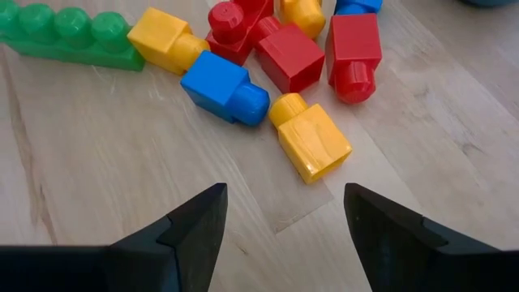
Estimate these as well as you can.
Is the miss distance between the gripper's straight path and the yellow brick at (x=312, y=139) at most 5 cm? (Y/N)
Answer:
Y.
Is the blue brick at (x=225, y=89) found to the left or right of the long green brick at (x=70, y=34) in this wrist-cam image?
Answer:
Right.
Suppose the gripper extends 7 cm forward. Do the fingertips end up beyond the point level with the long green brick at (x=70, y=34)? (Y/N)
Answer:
N.
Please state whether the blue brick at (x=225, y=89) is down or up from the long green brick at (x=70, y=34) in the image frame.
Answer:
Down.
